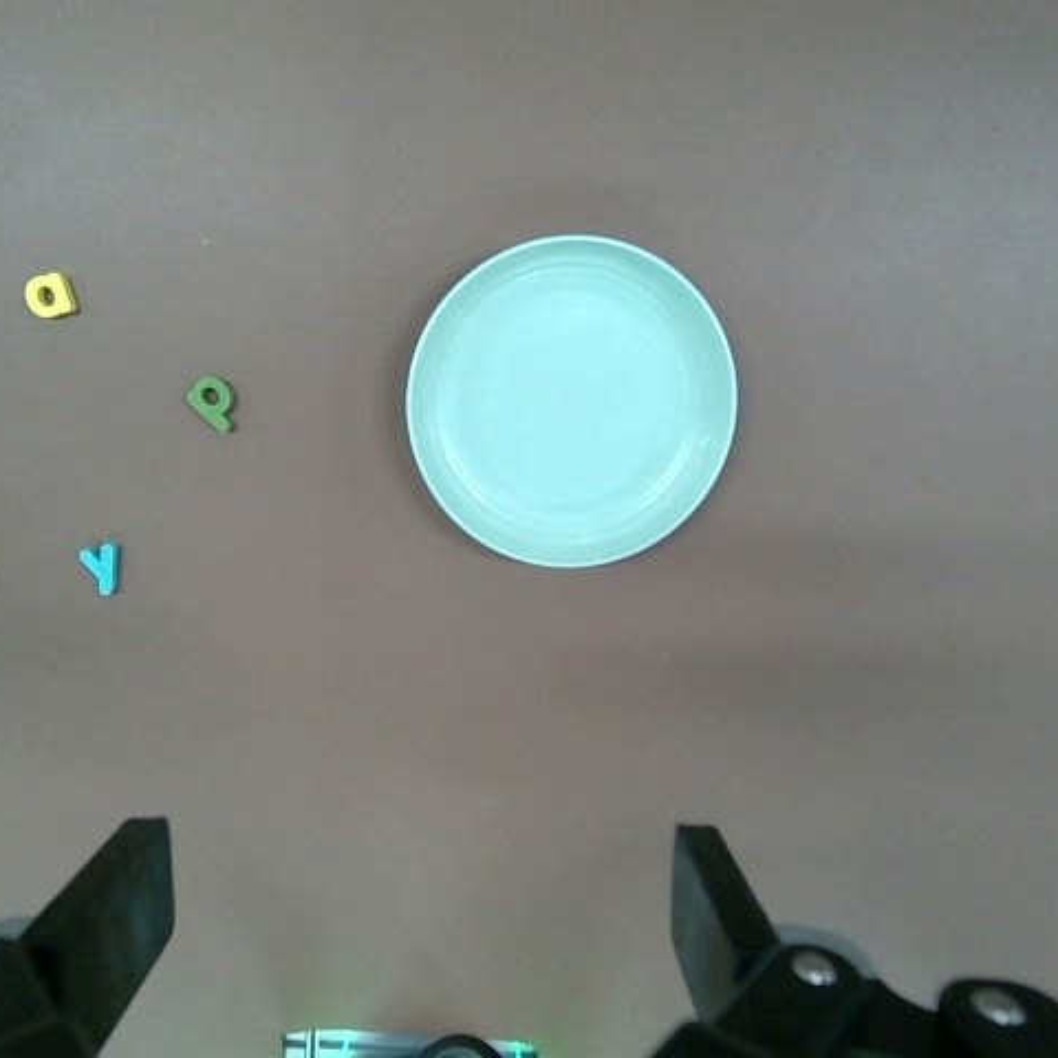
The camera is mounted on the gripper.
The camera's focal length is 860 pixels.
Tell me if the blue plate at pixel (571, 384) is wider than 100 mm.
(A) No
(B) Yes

B

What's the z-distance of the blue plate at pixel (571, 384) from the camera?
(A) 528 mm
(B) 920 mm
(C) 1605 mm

A

